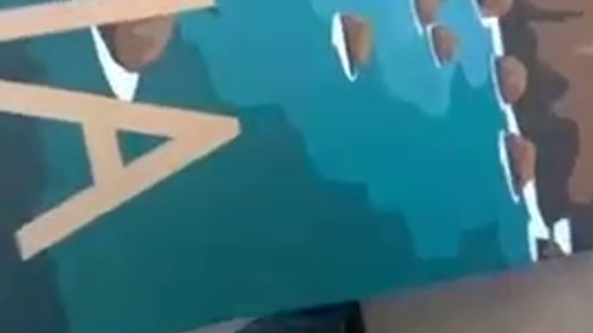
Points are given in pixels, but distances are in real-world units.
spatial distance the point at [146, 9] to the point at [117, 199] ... 0.022 meters
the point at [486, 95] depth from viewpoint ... 0.084 meters
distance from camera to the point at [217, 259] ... 0.086 meters
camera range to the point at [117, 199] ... 0.086 meters
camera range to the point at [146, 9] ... 0.087 meters
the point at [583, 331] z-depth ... 0.091 meters
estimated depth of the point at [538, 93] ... 0.083 meters
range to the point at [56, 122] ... 0.087 meters
